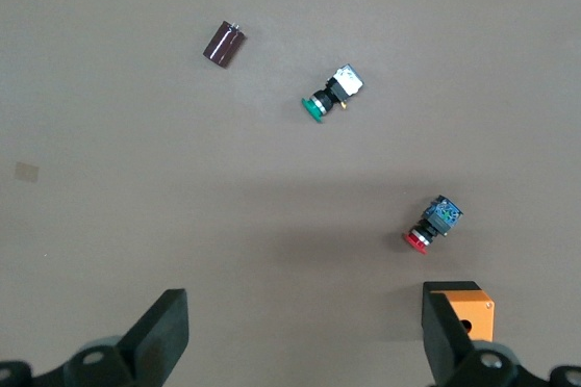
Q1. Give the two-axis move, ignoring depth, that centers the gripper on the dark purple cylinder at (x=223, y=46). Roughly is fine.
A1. left by 127 millimeters, up by 155 millimeters

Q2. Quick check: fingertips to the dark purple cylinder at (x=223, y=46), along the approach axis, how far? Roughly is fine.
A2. 363 millimeters

